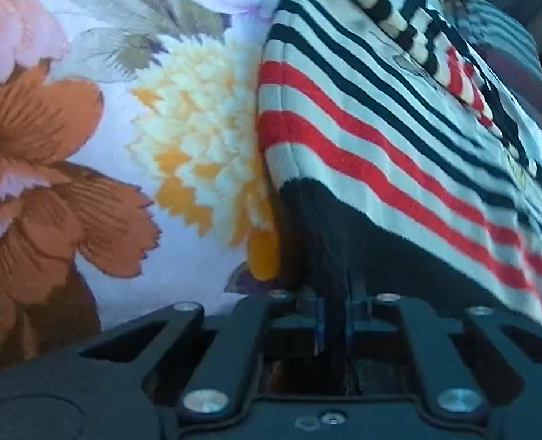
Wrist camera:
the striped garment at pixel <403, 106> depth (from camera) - 26.2 cm
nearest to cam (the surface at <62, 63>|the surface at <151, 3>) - the surface at <62, 63>
